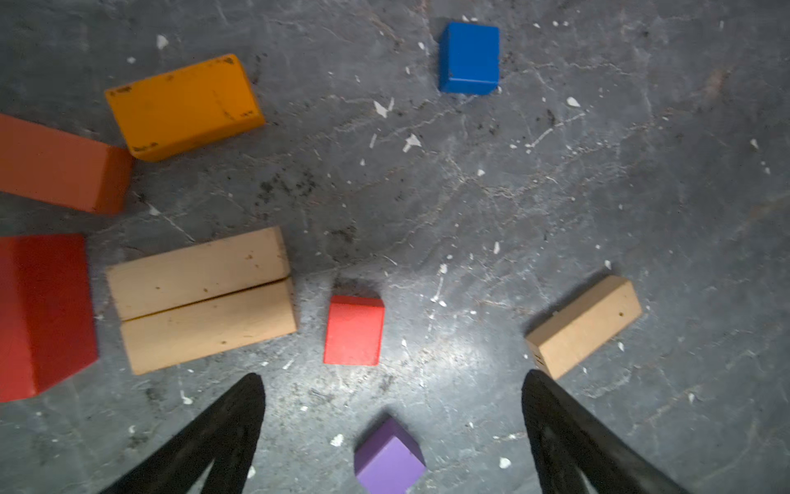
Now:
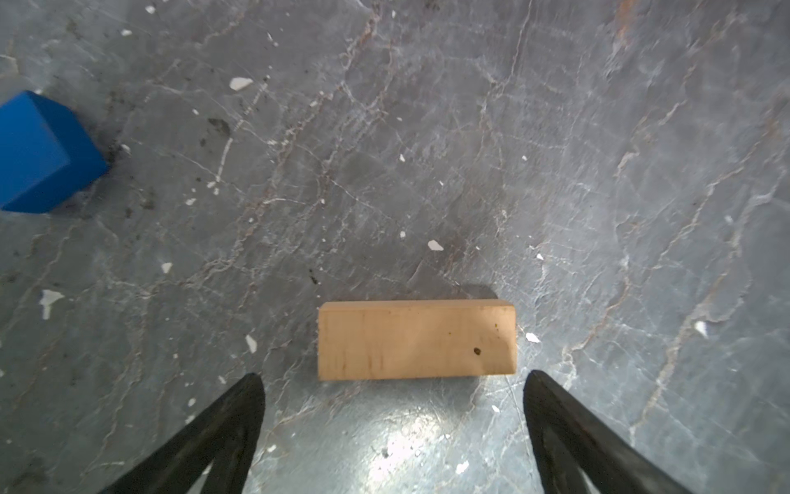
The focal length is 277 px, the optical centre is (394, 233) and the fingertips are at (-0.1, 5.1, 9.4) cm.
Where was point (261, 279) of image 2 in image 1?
[521, 216]
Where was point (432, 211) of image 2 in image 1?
[617, 245]
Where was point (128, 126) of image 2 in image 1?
[507, 79]
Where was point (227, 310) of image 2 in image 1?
[496, 220]
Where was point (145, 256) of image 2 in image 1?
[473, 157]
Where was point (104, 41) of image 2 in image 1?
[523, 21]
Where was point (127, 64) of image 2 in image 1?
[527, 43]
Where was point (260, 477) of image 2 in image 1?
[458, 323]
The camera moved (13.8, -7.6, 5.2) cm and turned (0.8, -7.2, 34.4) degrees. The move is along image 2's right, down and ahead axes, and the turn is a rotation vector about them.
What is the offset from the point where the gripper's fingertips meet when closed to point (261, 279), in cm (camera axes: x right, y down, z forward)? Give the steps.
Match in image 1: (521, 216)
Lens distortion: small
Without the rotation = (521, 216) rotated by (-0.8, 7.2, -34.4) degrees = (530, 135)
Parallax in x = 530 - 261 = 269 px
Pixels from centre = 530 - 394 = 136 px
Depth = (focal length × move right - pixels from centre × move ahead) / parallax = (277 × 13.8 - 136 × 5.2) / 269 = (3822.6 - 707.2) / 269 = 3115.4 / 269 = 11.6 cm
Right of the camera = (x - centre x) × depth / focal length = (261 - 394) × 11.6 / 277 = -5.6 cm
Down from the camera = (y - centre y) × depth / focal length = (279 - 233) × 11.6 / 277 = 1.9 cm
From the fingertips = (right, down, depth) - fingertips = (-5.6, 1.9, 11.6) - (-0.1, 5.1, 9.4) = (-5.5, -3.2, 2.2) cm
If I closed now, would that point be between the fingertips? no
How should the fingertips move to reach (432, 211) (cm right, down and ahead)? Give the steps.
Match in image 1: (617, 245)
Lens distortion: small
Without the rotation = (617, 245) rotated by (-0.8, 7.2, -34.4) degrees = (642, 97)
Parallax in x = 642 - 432 = 210 px
Pixels from centre = 642 - 394 = 248 px
Depth = (focal length × move right - pixels from centre × move ahead) / parallax = (277 × 13.8 - 248 × 5.2) / 210 = (3822.6 - 1289.6) / 210 = 2533 / 210 = 12.1 cm
Right of the camera = (x - centre x) × depth / focal length = (432 - 394) × 12.1 / 277 = 1.7 cm
Down from the camera = (y - centre y) × depth / focal length = (211 - 233) × 12.1 / 277 = -1.0 cm
From the fingertips = (right, down, depth) - fingertips = (1.7, -1.0, 12.1) - (-0.1, 5.1, 9.4) = (1.8, -6.1, 2.7) cm
If I closed now, would that point be between the fingertips? no
